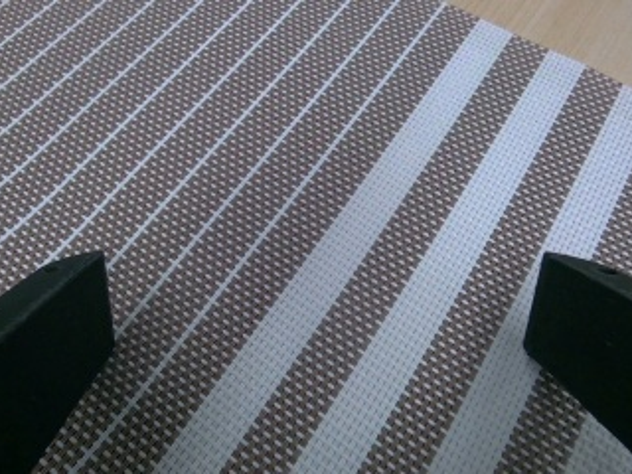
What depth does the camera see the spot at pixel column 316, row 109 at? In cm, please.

Maybe 12.5 centimetres.

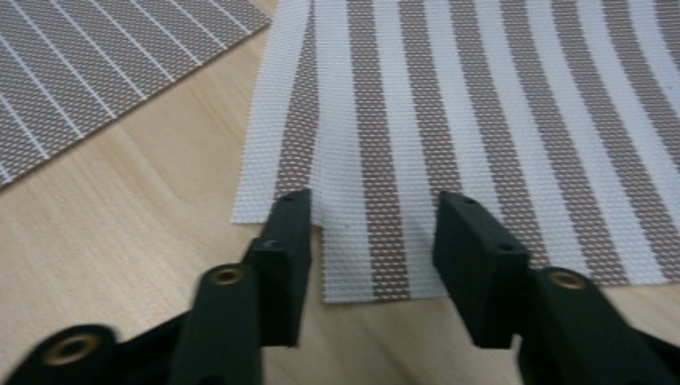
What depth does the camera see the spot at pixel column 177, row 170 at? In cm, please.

Maybe 12.4 centimetres.

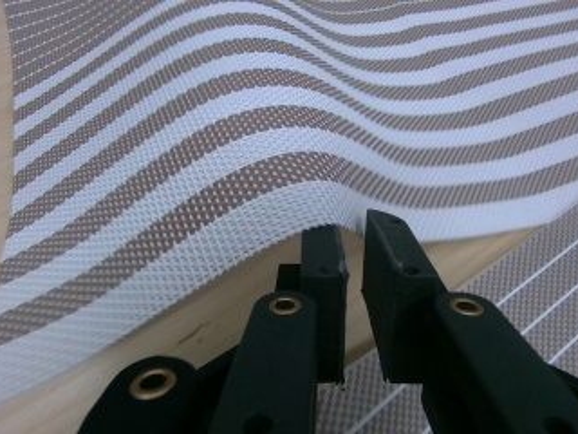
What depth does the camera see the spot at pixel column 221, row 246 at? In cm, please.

Maybe 12.4 centimetres.

